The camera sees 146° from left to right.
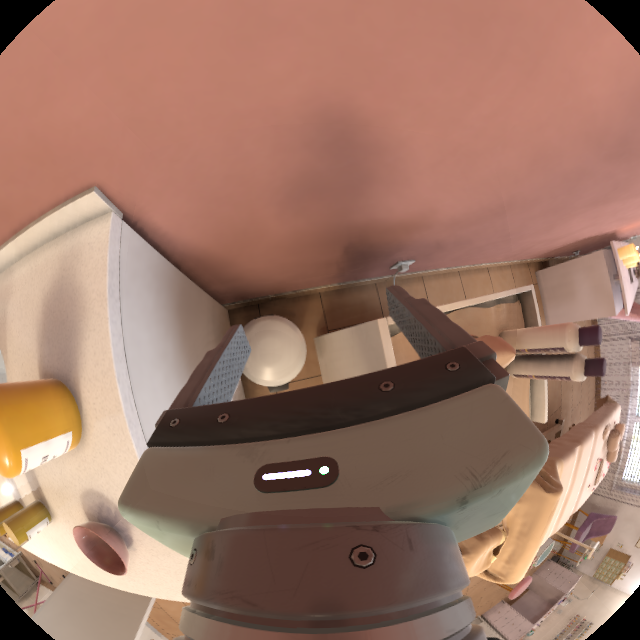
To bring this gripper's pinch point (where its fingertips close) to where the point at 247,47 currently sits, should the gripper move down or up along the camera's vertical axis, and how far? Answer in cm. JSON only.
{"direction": "up", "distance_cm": 21.8}

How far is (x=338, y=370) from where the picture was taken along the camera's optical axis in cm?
75.3

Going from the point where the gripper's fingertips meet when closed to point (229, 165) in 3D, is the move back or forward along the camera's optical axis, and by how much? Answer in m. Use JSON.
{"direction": "forward", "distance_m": 0.073}

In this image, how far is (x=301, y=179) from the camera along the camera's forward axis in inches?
12.93

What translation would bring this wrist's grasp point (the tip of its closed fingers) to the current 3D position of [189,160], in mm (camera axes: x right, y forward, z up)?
(-150, 40, 188)

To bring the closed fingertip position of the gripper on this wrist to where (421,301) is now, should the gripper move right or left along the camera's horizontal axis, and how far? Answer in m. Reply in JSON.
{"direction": "right", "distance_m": 0.062}

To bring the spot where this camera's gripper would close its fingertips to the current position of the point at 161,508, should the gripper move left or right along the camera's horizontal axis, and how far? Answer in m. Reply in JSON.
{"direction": "left", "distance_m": 0.035}

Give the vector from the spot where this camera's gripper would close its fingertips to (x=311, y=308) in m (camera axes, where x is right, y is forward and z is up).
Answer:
(-0.037, 1.008, 0.055)

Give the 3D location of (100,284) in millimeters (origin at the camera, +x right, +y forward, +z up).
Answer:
(-271, 224, 44)

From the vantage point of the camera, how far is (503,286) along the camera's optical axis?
144.9 cm

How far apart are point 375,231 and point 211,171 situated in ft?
1.42

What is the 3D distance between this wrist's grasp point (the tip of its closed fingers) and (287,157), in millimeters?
229

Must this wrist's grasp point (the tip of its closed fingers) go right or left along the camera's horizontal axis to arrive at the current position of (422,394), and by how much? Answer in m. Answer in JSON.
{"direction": "right", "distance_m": 0.030}

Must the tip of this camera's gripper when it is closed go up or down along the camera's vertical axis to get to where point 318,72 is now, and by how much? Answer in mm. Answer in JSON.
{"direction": "up", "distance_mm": 226}

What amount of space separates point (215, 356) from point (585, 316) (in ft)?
7.48

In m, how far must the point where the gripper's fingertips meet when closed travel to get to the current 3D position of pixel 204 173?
0.25

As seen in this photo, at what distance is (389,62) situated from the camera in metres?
0.14

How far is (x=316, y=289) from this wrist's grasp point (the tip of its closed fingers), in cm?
94.7

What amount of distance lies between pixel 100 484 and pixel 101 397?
133 millimetres

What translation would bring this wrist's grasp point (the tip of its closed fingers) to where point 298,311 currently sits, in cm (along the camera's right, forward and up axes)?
(-9.8, 99.6, 4.0)
